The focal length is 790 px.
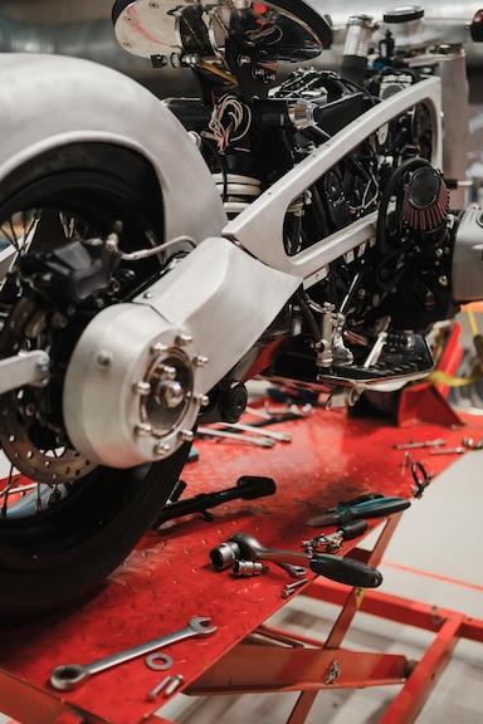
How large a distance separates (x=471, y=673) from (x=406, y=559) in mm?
679

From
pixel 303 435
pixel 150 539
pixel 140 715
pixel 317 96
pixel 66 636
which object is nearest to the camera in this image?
pixel 140 715

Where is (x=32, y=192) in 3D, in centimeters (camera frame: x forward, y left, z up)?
(111, 29, 24)

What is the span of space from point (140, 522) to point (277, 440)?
3.65 feet

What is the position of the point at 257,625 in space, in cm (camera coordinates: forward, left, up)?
(129, -3, -43)

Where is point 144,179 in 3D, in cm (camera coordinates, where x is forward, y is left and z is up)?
(129, 16, 30)

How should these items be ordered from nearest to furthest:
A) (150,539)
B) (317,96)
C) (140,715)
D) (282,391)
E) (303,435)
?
(140,715), (150,539), (317,96), (303,435), (282,391)

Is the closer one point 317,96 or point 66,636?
point 66,636

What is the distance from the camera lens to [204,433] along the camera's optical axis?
243 centimetres

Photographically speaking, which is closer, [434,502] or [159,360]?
[159,360]

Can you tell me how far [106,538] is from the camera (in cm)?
135

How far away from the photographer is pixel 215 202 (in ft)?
4.67

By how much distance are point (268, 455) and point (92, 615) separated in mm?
1076

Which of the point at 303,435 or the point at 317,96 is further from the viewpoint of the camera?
the point at 303,435

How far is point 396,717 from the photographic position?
6.18 feet

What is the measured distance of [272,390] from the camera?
3.11m

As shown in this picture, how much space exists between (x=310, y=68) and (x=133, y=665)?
62.1 inches

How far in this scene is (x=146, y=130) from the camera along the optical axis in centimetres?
126

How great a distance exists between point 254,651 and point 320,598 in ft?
3.85

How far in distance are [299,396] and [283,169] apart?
1.47m

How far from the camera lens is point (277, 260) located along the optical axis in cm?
150

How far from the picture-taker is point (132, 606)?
137 cm

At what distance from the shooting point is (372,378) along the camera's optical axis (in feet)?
5.76
